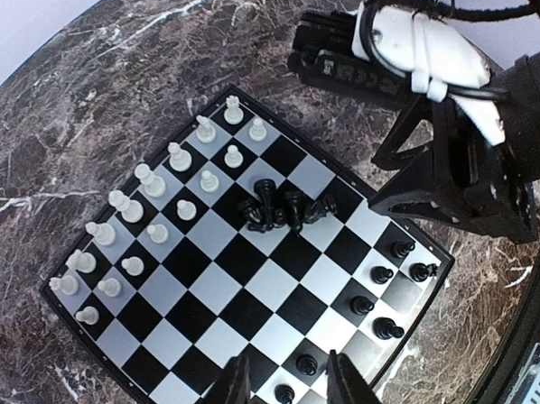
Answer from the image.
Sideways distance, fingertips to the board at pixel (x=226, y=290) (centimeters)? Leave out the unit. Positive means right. -4.7
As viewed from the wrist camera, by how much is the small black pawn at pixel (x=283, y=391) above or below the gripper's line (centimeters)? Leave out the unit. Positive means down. 13.5
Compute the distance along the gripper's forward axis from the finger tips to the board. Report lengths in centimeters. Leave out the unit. 12.7
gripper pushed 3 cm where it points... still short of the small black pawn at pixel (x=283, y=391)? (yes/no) Yes
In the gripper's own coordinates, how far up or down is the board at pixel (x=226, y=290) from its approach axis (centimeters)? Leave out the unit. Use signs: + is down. 7.3
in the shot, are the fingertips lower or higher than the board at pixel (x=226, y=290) Lower
